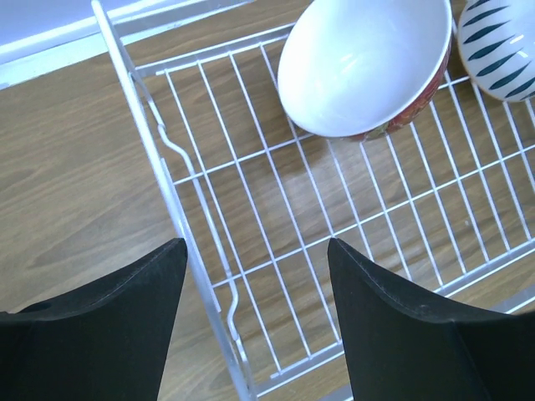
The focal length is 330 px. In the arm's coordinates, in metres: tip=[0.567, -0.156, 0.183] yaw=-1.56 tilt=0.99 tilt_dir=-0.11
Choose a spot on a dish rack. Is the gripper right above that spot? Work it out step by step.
Dish rack: at (305, 190)
Going straight down, the gripper lands at: (231, 242)
Error right in the picture ≈ 0.071 m
Error up in the picture ≈ 0.050 m
Picture right, in the arm's axes = (cos(yaw), sin(yaw)) = (cos(-1.56), sin(-1.56)) = (0.011, -1.000)
Picture up, in the arm's axes = (-sin(yaw), cos(yaw)) = (1.000, 0.011)
Move = error right × picture right + error up × picture up = 0.071 × (0.011, -1.000) + 0.050 × (1.000, 0.011) = (0.051, -0.070) m
Target = tip + move = (0.567, -0.156) + (0.051, -0.070) = (0.618, -0.226) m
Distance to move = √(0.051² + (-0.070)²) = 0.087 m
Lined up (within 0.02 m)? 0.087 ≥ 0.02, so no
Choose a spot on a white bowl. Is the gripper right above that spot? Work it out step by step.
White bowl: at (354, 58)
Going straight down, the gripper lands at: (231, 242)
Error right in the picture ≈ 0.081 m
Error up in the picture ≈ 0.135 m
Picture right, in the arm's axes = (cos(yaw), sin(yaw)) = (cos(-1.56), sin(-1.56)) = (0.011, -1.000)
Picture up, in the arm's axes = (-sin(yaw), cos(yaw)) = (1.000, 0.011)
Move = error right × picture right + error up × picture up = 0.081 × (0.011, -1.000) + 0.135 × (1.000, 0.011) = (0.136, -0.080) m
Target = tip + move = (0.567, -0.156) + (0.136, -0.080) = (0.703, -0.236) m
Distance to move = √(0.136² + (-0.080)²) = 0.158 m
Lined up (within 0.02 m)? 0.158 ≥ 0.02, so no
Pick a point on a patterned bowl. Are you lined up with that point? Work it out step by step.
Patterned bowl: at (496, 28)
Going straight down, the gripper lands at: (231, 242)
Error right in the picture ≈ 0.219 m
Error up in the picture ≈ 0.183 m
Picture right, in the arm's axes = (cos(yaw), sin(yaw)) = (cos(-1.56), sin(-1.56)) = (0.011, -1.000)
Picture up, in the arm's axes = (-sin(yaw), cos(yaw)) = (1.000, 0.011)
Move = error right × picture right + error up × picture up = 0.219 × (0.011, -1.000) + 0.183 × (1.000, 0.011) = (0.185, -0.217) m
Target = tip + move = (0.567, -0.156) + (0.185, -0.217) = (0.752, -0.373) m
Distance to move = √(0.185² + (-0.217)²) = 0.285 m
Lined up (within 0.02 m)? 0.285 ≥ 0.02, so no
